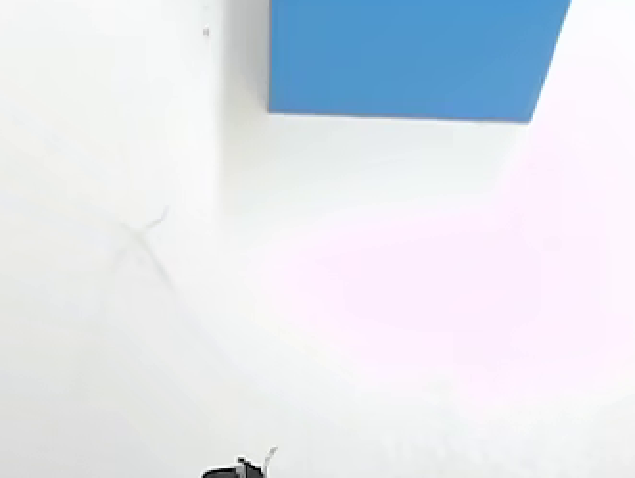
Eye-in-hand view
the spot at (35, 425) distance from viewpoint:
316 mm
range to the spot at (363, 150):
355 mm
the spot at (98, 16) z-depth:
367 mm
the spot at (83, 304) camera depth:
330 mm
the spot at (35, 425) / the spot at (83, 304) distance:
34 mm
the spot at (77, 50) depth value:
362 mm
